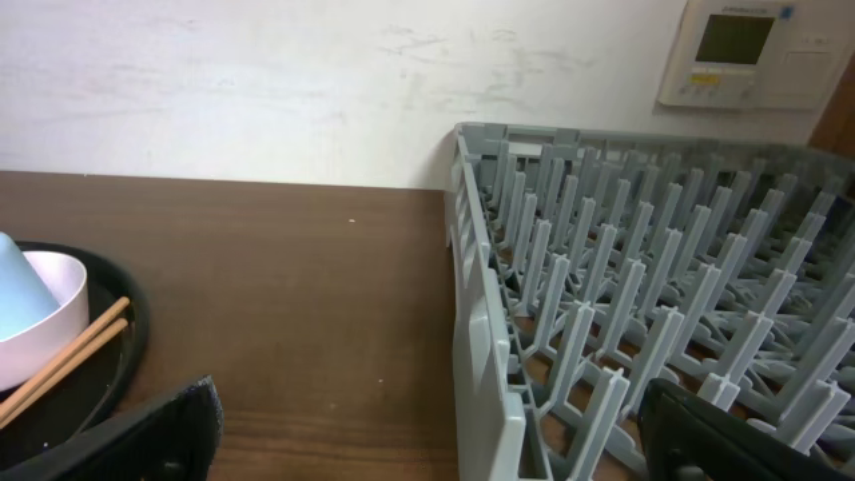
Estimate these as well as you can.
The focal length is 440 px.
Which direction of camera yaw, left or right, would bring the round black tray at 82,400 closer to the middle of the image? left
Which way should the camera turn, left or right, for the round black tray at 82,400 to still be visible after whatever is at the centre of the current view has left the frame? left
